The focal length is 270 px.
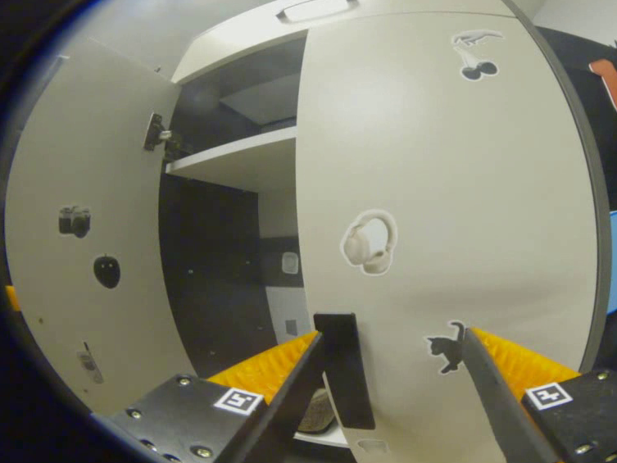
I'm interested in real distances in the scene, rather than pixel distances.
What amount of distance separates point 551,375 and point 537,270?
118mm

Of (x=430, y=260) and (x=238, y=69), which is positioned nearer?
(x=430, y=260)

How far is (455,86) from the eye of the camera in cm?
16.2

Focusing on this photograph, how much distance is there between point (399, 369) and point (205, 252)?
347 mm

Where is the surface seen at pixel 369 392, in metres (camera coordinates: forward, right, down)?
(0.193, 0.041, 0.165)

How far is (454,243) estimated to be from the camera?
0.17 metres

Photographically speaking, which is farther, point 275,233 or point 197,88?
point 275,233

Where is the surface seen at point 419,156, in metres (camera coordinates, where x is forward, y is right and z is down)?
(0.175, 0.079, -0.065)

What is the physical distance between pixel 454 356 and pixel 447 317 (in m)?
0.04

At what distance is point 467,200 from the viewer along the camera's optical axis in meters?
0.16

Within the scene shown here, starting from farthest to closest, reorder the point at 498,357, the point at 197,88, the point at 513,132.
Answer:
the point at 197,88 > the point at 513,132 > the point at 498,357

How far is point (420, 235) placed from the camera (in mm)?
175

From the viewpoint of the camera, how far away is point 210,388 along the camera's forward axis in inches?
3.25

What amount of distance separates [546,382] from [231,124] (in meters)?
0.57

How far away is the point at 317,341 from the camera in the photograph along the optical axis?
14.3 centimetres

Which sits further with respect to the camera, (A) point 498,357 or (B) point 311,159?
(B) point 311,159

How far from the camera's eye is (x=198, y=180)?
0.41 metres

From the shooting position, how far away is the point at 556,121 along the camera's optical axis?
0.13 m

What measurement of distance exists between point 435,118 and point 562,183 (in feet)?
0.40

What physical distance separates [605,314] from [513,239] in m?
0.13

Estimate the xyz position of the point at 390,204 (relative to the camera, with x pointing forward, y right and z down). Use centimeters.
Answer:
(18.3, 5.9, -2.3)

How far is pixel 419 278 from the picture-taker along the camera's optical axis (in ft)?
0.58

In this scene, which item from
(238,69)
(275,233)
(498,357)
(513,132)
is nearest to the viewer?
(498,357)
